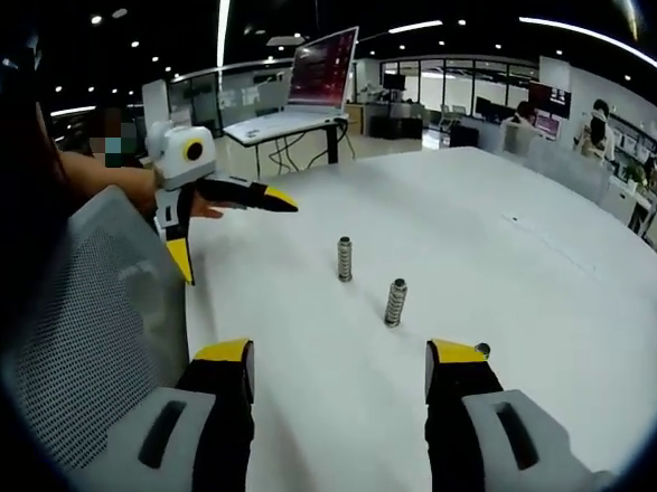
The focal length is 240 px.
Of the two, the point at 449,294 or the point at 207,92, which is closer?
the point at 449,294

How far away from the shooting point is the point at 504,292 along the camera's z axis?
23.6 cm

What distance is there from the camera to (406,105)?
4383 mm

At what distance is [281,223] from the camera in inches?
16.00

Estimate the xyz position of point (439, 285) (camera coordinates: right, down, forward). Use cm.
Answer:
(13.3, 4.8, 26.1)

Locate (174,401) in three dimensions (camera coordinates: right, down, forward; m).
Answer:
(-0.049, 0.050, 0.051)

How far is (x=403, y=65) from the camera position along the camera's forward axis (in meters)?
4.447

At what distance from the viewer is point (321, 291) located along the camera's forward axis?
0.270m

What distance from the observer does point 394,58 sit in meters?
4.450

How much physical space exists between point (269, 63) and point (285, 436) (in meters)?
6.253

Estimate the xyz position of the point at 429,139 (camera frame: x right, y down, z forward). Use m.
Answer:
(2.169, -2.299, 4.426)

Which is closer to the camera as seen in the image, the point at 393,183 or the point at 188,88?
the point at 393,183

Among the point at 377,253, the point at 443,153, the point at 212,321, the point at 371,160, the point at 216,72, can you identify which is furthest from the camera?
the point at 216,72

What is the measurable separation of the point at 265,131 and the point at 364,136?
4.894m

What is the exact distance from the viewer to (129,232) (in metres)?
0.243

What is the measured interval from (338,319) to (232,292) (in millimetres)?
136

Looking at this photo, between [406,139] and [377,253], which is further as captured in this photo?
[406,139]

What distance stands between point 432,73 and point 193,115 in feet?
19.248

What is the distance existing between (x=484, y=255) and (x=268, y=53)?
6.160m

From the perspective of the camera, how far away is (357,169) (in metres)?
0.638

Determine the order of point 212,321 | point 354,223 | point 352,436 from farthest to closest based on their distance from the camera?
point 354,223
point 212,321
point 352,436

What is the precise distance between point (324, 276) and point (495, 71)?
578.1 centimetres

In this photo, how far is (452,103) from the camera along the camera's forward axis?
4138 mm
